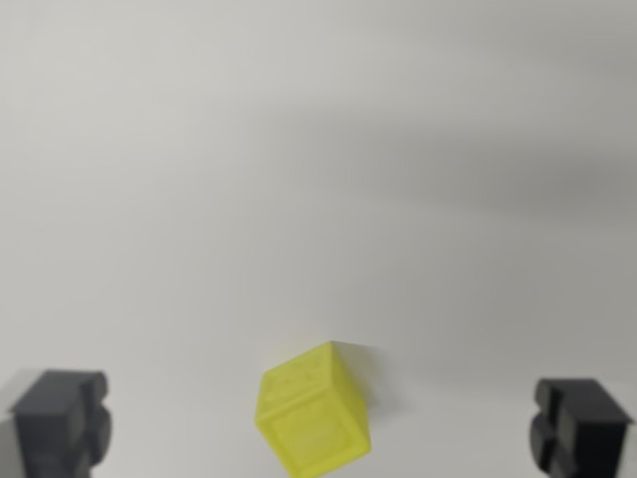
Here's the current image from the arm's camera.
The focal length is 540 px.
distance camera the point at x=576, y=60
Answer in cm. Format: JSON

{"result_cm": 31.8}

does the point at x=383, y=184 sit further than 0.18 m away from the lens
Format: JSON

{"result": true}

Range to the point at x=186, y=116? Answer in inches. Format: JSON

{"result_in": 12.9}

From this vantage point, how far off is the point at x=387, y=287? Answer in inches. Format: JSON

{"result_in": 14.1}

